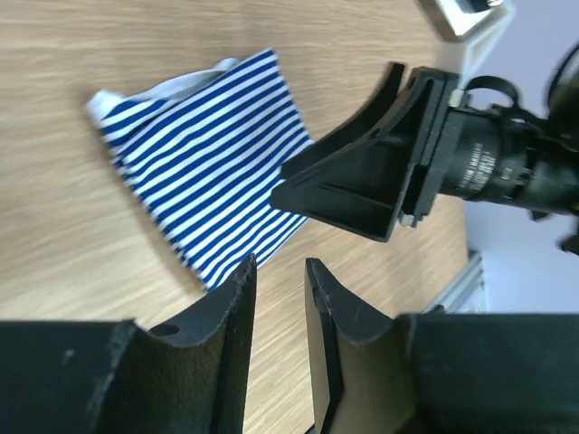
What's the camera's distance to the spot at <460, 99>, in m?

0.180 meters

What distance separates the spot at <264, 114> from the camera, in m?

0.319 meters

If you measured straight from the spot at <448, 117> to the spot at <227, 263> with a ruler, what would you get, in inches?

7.6 inches

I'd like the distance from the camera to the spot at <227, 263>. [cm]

29.0 centimeters

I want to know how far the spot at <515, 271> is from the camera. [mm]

732 millimeters

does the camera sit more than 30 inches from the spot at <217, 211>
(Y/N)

N

